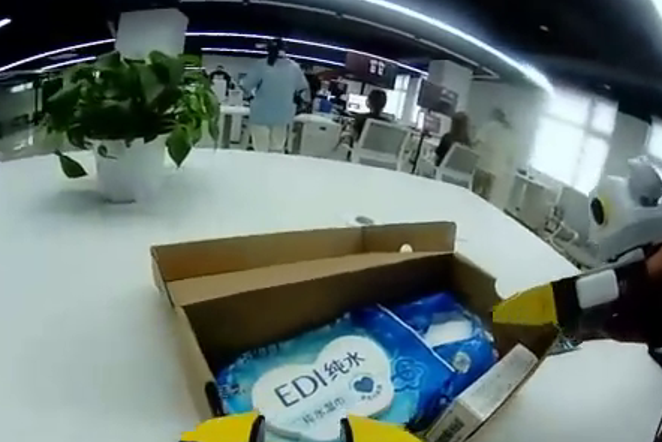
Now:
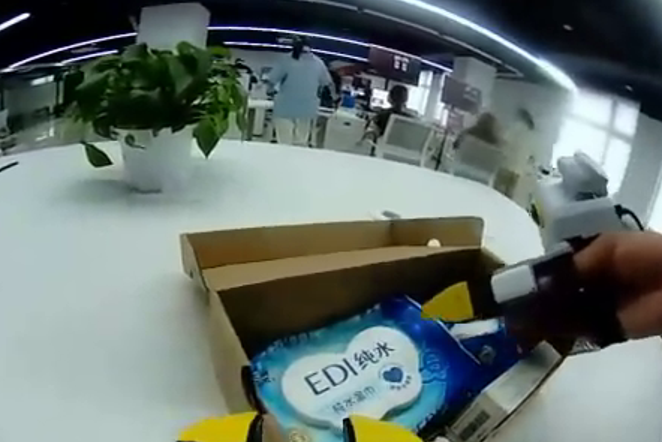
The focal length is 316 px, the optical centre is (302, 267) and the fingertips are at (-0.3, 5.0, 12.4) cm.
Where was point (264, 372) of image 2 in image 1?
[234, 384]
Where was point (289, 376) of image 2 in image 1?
[259, 388]
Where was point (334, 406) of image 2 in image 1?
[304, 418]
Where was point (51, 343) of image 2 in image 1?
[29, 358]
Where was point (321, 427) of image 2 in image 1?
[292, 439]
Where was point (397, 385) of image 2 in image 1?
[368, 395]
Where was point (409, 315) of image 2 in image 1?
[380, 323]
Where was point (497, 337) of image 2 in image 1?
[472, 343]
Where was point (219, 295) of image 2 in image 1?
[184, 310]
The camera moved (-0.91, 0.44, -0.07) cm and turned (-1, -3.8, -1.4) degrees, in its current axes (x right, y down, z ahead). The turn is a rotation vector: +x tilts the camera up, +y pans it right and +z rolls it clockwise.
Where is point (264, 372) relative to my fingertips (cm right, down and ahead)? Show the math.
Match in image 1: (234, 384)
Lens distortion: too large to triangulate
Depth by eye ~ 21.7 cm
Right of the camera ~ -2.8 cm
Down from the camera ~ 7.5 cm
Offset = (right, down, depth) - fingertips = (-2.8, 7.5, 21.7) - (-0.3, 5.0, 12.4) = (-2.5, 2.5, 9.3) cm
Between the fingers? no
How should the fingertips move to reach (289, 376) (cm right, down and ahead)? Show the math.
Match in image 1: (259, 388)
Lens distortion: too large to triangulate
Depth by eye ~ 21.5 cm
Right of the camera ~ -0.9 cm
Down from the camera ~ 7.7 cm
Offset = (right, down, depth) - fingertips = (-0.9, 7.7, 21.5) - (-0.3, 5.0, 12.4) = (-0.6, 2.7, 9.1) cm
Between the fingers? no
